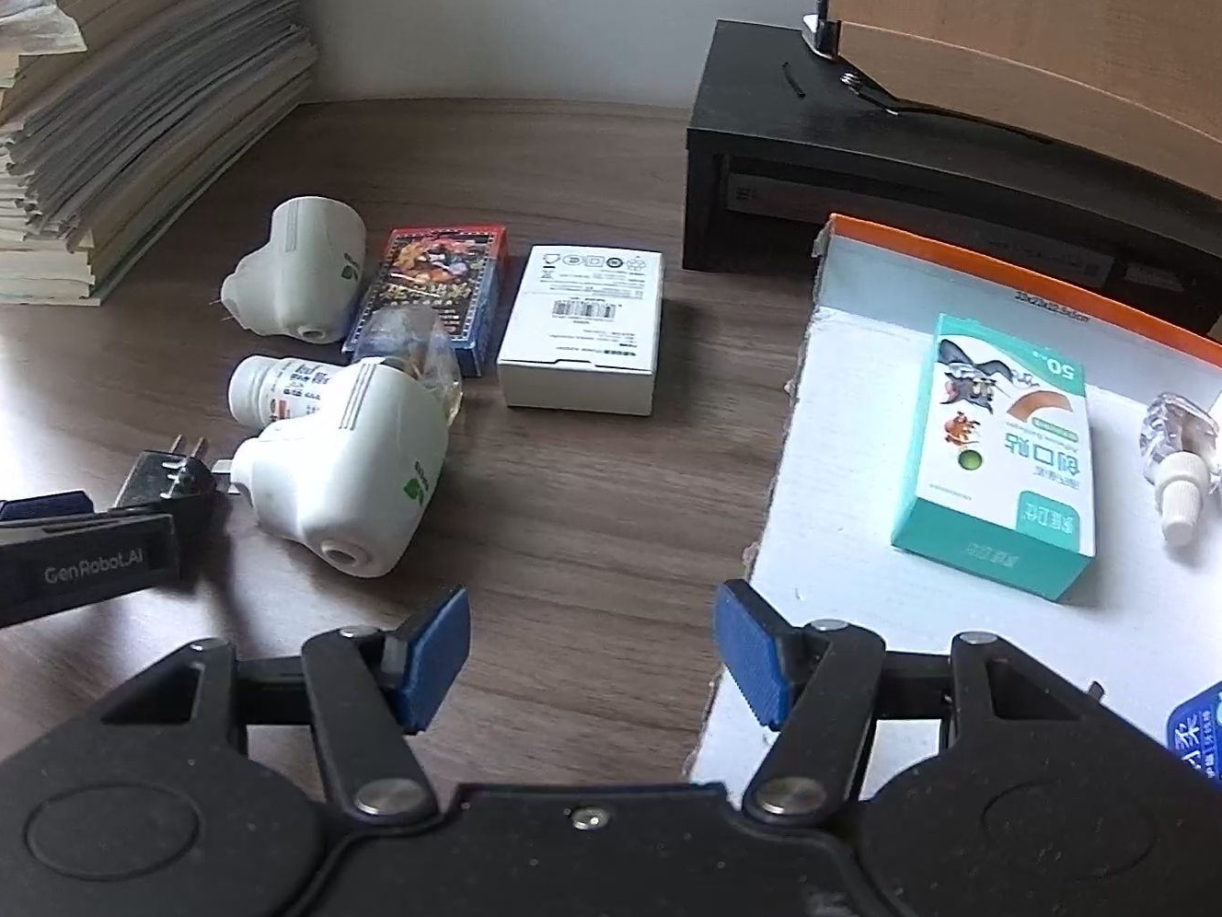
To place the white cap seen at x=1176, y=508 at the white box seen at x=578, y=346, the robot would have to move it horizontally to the left in the image.
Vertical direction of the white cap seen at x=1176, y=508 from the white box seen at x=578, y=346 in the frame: down
